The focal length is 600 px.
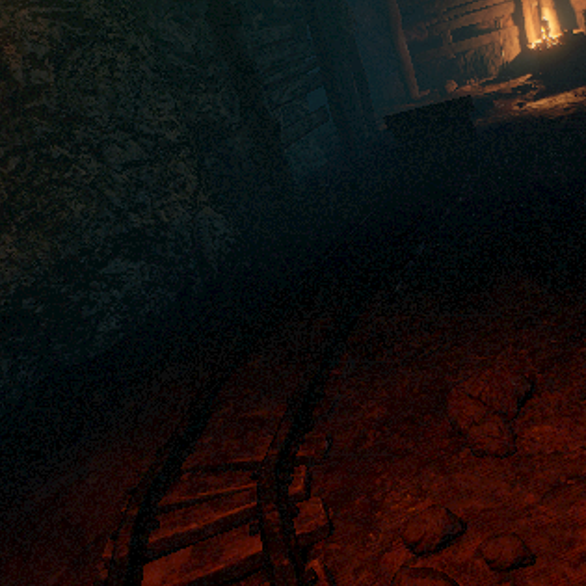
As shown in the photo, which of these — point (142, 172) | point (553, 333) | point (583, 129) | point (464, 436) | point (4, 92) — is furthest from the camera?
point (583, 129)

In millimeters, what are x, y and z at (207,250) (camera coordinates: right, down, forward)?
(-871, -466, 6388)

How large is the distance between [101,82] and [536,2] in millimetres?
10887

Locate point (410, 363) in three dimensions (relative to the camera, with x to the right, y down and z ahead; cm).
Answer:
(77, 45, 379)

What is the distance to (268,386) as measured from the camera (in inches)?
157

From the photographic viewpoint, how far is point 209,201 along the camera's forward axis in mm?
6560

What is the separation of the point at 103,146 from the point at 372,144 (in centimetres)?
541

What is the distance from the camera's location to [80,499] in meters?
3.74

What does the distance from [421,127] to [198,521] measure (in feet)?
19.9

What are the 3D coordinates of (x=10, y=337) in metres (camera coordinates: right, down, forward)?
(-2.37, 0.36, 5.33)

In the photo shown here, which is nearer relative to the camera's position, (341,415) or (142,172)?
(341,415)

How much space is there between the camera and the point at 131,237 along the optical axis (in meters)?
6.05

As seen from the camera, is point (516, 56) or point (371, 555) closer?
point (371, 555)

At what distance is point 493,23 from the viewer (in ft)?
43.8

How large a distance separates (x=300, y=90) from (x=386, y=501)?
7.27 meters

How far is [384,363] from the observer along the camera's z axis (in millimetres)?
3942

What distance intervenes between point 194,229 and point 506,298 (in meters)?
3.46

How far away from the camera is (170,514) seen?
10.5 feet

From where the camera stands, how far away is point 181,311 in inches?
238

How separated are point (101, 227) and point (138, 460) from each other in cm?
280

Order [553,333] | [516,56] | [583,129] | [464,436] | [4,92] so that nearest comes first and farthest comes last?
1. [464,436]
2. [553,333]
3. [4,92]
4. [583,129]
5. [516,56]

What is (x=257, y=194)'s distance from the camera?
25.4 feet

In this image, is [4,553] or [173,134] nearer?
[4,553]
